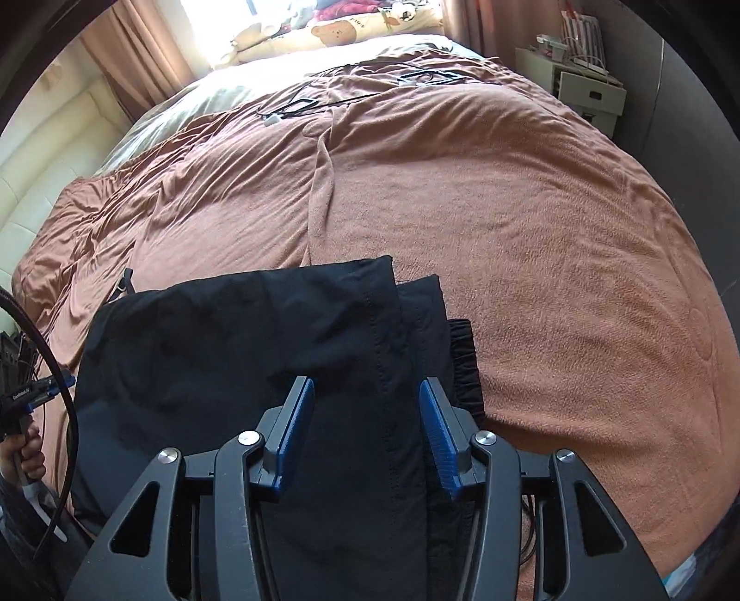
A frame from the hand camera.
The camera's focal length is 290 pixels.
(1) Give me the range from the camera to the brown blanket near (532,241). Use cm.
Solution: 22.2 centimeters
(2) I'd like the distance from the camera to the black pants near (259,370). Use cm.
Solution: 19.5 centimeters
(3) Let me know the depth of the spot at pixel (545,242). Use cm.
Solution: 21.7 centimeters
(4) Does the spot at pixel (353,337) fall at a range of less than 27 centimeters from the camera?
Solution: yes
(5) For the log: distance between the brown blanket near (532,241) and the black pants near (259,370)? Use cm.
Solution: 24.5 centimeters
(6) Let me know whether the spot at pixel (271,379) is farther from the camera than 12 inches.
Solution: no
